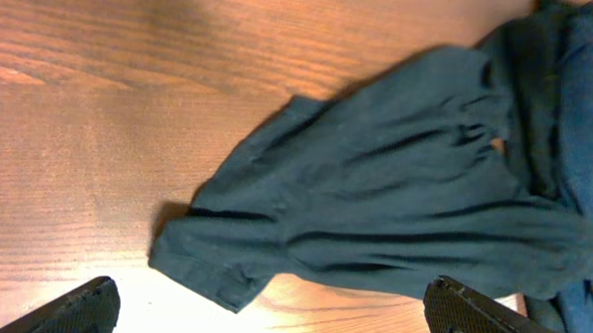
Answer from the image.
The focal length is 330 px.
The remaining forward travel before the fingers are even with the black cloth at (x=366, y=197) is 29.2cm.
The lateral shift required before the jaws line up with the black cloth at (x=366, y=197) is 11.7cm to the right.
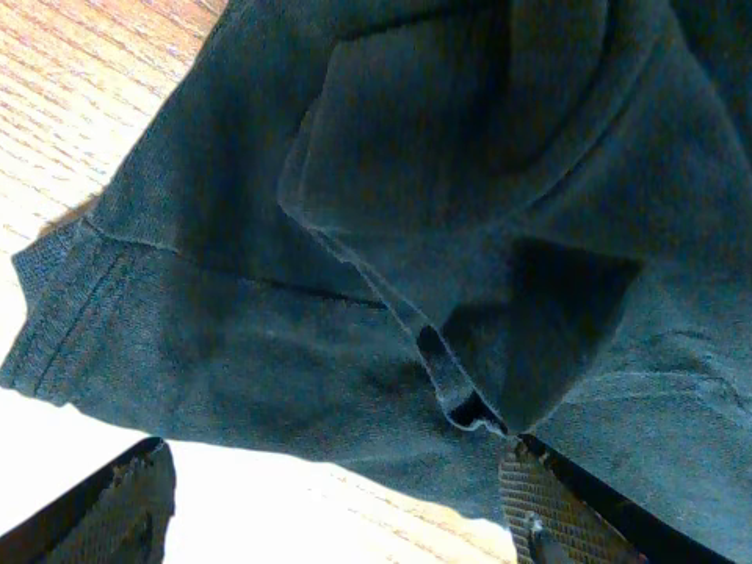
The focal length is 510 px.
The remaining forward travel before the fingers are even with the garment at (x=455, y=232) is 3.4cm.
The lateral shift required before the jaws line up with the garment at (x=455, y=232) is 2.6cm to the right.
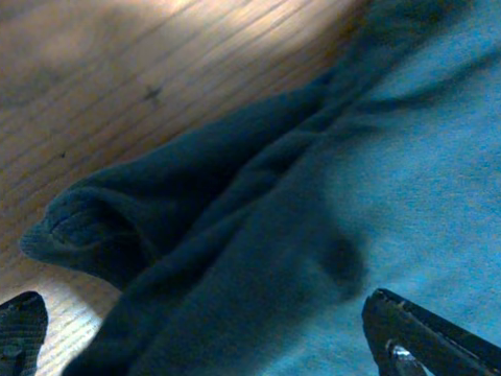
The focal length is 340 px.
The remaining forward travel before the fingers are even with the garment at (x=351, y=191) is 0.7cm.
The lateral shift required before the jaws line up with the garment at (x=351, y=191) is 3.8cm to the right.
